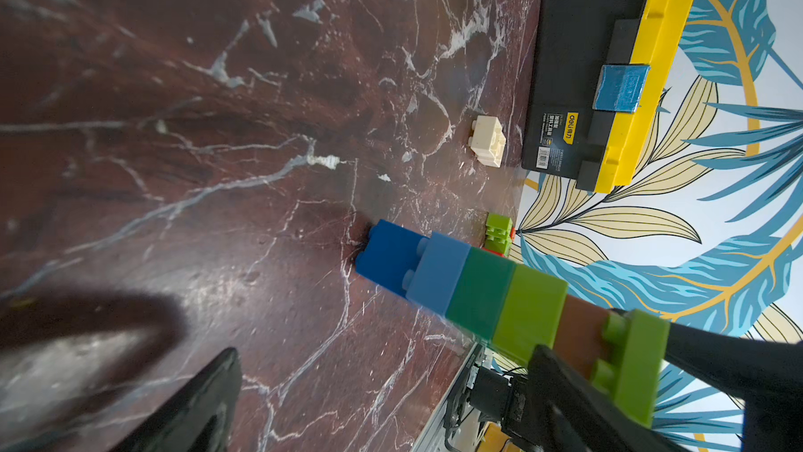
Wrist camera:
Operator: In the image, to move the cream lego brick located at column 488, row 140 to the green brick located at column 476, row 305, is the direction down or up?
Robot: Down.
Operator: Say right or left: where are the gripper jaws relative to the green brick located at column 476, row 305 in the photo?
Robot: Left.
Operator: Which horizontal side of the cream lego brick located at column 488, row 140 does the robot's hand occupy in the photo?
Robot: Left.
